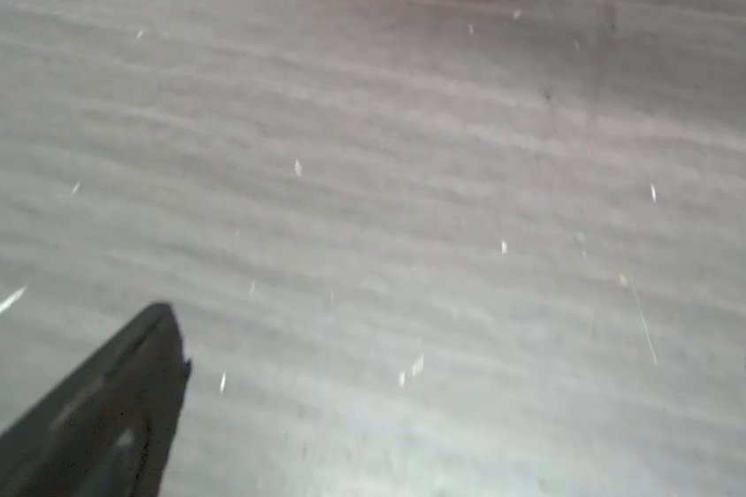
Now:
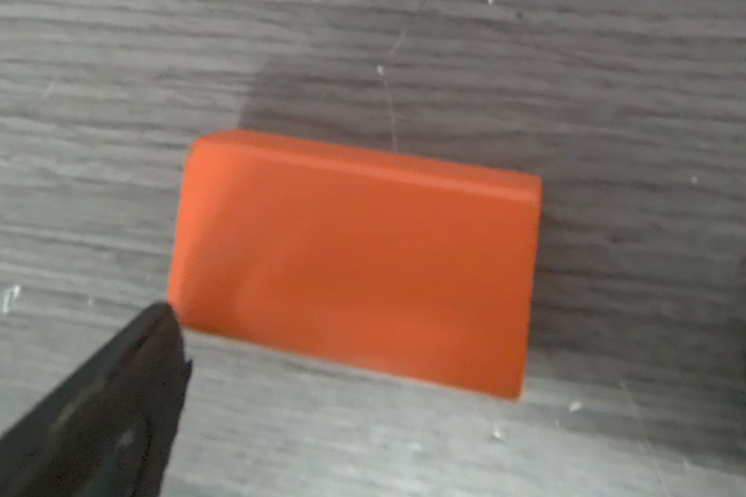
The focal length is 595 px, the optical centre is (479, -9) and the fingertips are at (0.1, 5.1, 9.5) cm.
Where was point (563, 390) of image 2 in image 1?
[511, 5]
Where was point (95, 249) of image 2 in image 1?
out of view
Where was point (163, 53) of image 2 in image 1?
out of view
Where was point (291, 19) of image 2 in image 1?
out of view
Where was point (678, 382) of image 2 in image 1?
[575, 0]
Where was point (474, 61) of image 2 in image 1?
out of view
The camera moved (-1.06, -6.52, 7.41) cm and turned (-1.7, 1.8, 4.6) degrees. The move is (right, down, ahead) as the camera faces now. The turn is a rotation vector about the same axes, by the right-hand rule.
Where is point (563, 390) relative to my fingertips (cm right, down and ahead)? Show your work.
In image 1: (511, 5)
Lens distortion: small
Corrected for the turn = (511, 5) rotated by (1.7, -1.8, -4.6) degrees = (493, -15)
Parallax in y = -15 - 390 = -405 px
Pixels from centre = -15 - (-9) = -6 px
Depth = (focal length · move down - pixels from centre · move ahead) / parallax = (595 · (-6.52) - (-6) · 7.41) / (-405) = (-3879.4 - (-44.46)) / (-405) = -3834.94 / (-405) = 9.5 cm
Right of the camera ≈ 1.4 cm
Down from the camera ≈ 5.9 cm
Offset = (right, down, depth) - fingertips = (1.4, 5.9, 9.5) - (0.1, 5.1, 9.5) = (1.3, 0.8, 0.0) cm
Between the fingers? yes
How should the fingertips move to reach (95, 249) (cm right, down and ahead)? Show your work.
In image 1: out of view, so can't triangulate
Estimated depth ≈ 11.5 cm
Right of the camera ≈ -7.4 cm
Down from the camera ≈ 4.7 cm
Offset = (right, down, depth) - fingertips = (-7.4, 4.7, 11.5) - (0.1, 5.1, 9.5) = (-7.5, -0.4, 2.0) cm
Between the fingers? no
